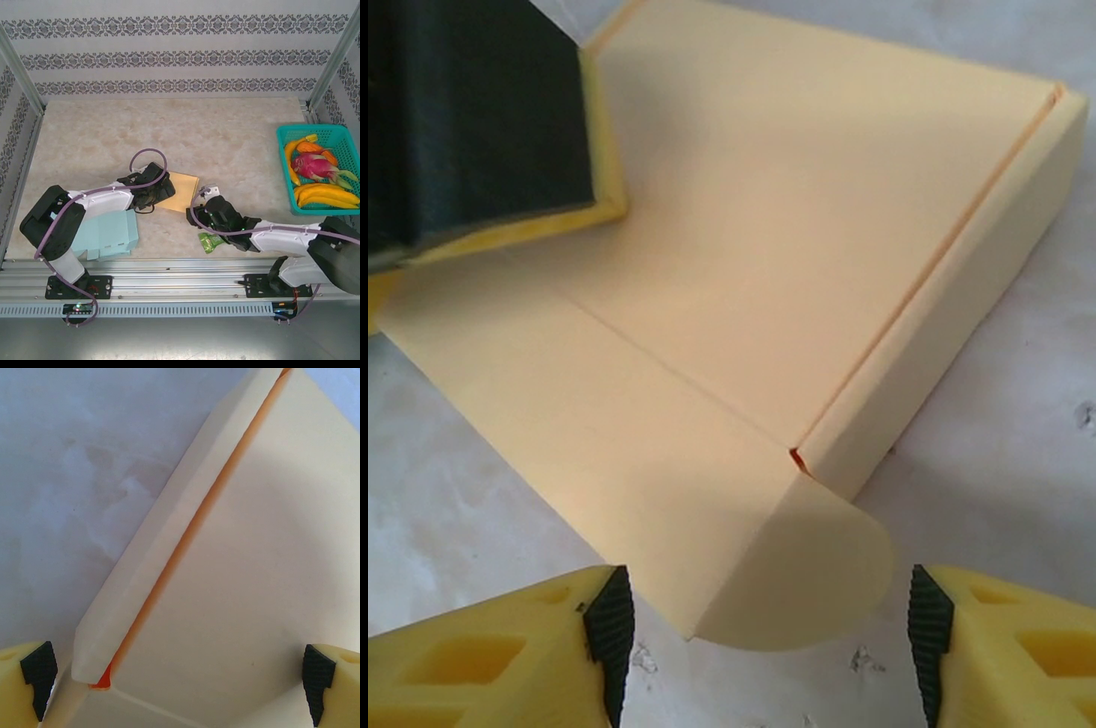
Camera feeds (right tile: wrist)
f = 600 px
camera depth of the point at column 598, row 129:
131 millimeters
deeper of the paper box at column 784, row 227 and the point at column 445, row 24:
the paper box at column 784, row 227
distance camera to the point at column 550, row 701:
64 millimeters
the point at column 383, row 296 vs the point at column 769, row 589 nearer camera:
the point at column 769, row 589
depth reading for the point at column 530, row 438:
141 millimeters
